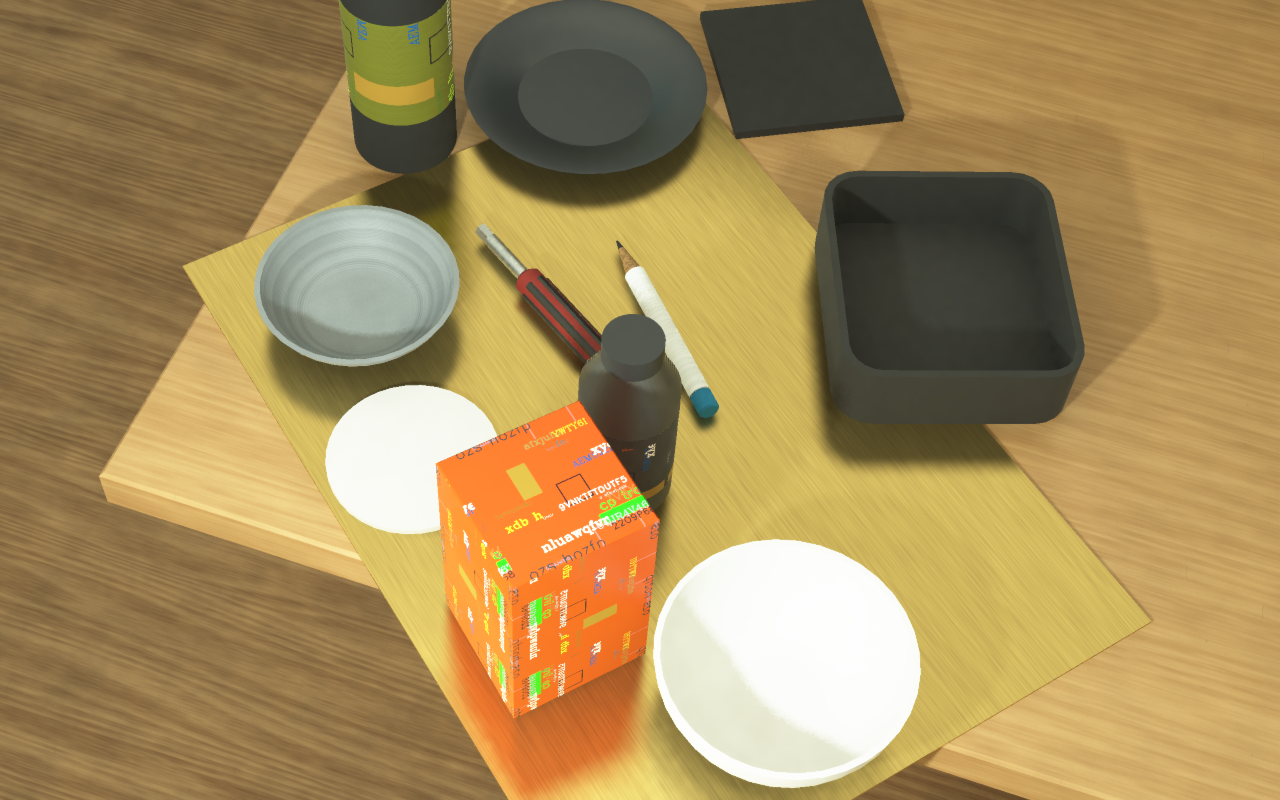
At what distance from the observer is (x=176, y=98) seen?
6.369ft

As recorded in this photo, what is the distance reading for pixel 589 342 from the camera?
0.989 metres

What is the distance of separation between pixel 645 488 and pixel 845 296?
185 mm

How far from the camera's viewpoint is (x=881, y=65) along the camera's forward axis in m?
1.138

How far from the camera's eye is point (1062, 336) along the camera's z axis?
99.6 centimetres

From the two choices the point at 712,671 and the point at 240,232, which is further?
the point at 240,232

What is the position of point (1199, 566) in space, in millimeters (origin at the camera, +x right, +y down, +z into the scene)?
(286, 85, 948)

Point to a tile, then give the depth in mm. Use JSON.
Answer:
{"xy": [800, 67], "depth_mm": 1133}

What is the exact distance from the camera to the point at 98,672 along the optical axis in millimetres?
1558

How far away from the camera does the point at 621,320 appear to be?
2.855 feet

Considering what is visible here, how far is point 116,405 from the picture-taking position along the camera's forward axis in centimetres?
171.5

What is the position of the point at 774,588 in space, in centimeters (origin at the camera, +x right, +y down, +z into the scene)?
(6.5, 9.1, 90.0)

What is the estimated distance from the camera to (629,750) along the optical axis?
872 mm

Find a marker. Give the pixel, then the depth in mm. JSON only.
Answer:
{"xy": [674, 338], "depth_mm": 999}

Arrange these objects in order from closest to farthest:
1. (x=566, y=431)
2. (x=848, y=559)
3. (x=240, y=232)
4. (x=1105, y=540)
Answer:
1. (x=566, y=431)
2. (x=848, y=559)
3. (x=1105, y=540)
4. (x=240, y=232)

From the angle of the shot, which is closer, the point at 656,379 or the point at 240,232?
the point at 656,379

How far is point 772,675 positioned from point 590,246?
0.931 ft

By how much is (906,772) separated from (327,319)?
751 mm

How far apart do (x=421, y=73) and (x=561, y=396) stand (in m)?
0.194
